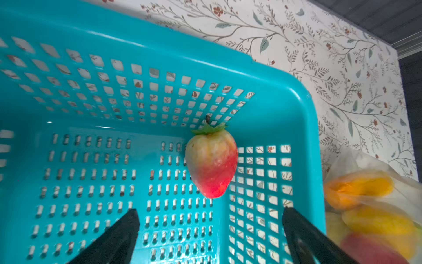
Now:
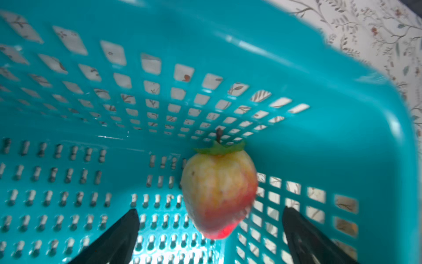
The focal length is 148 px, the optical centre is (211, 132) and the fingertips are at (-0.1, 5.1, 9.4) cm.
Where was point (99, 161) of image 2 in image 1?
[126, 147]
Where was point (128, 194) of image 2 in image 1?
[148, 170]
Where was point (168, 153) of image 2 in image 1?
[175, 139]
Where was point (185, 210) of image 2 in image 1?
[189, 180]
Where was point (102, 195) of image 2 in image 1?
[131, 171]
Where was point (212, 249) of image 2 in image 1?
[212, 211]
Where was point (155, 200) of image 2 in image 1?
[167, 174]
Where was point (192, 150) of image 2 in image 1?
[191, 133]
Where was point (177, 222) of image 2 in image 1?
[184, 190]
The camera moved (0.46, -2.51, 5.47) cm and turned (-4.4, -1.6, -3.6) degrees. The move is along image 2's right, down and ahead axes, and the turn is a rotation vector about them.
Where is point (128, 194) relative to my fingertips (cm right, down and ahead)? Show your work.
Same point in image 1: (148, 170)
Lens distortion: small
With the camera's turn undone = (148, 170) rotated by (4.4, 1.6, 3.6) degrees = (152, 154)
Disparity in y = 154 - 194 = -40 px
Pixels from centre = 154 - 132 = 22 px
Depth = (focal length * move down - pixels from centre * move ahead) / disparity = (148 * (-2.51) - 22 * 5.47) / (-40) = (-371.48 - 120.34) / (-40) = -491.82 / (-40) = 12.3 cm
Right of the camera ≈ -6.8 cm
Down from the camera ≈ 4.8 cm
From the fingertips = (right, down, depth) - fingertips = (-6.8, 4.8, 12.3) - (-0.1, 5.1, 9.4) = (-6.7, -0.3, 2.9) cm
Between the fingers? no
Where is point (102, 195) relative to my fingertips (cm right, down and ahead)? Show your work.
Same point in image 1: (131, 171)
Lens distortion: small
With the camera's turn undone = (131, 171) rotated by (4.4, 1.6, 3.6) degrees = (136, 154)
Disparity in y = 154 - 195 = -41 px
Pixels from centre = 154 - 132 = 22 px
Depth = (focal length * move down - pixels from centre * move ahead) / disparity = (148 * (-2.51) - 22 * 5.47) / (-41) = (-371.48 - 120.34) / (-41) = -491.82 / (-41) = 12.0 cm
Right of the camera ≈ -8.8 cm
Down from the camera ≈ 4.8 cm
From the fingertips = (right, down, depth) - fingertips = (-8.8, 4.8, 12.0) - (-0.1, 5.1, 9.4) = (-8.7, -0.3, 2.6) cm
Between the fingers? no
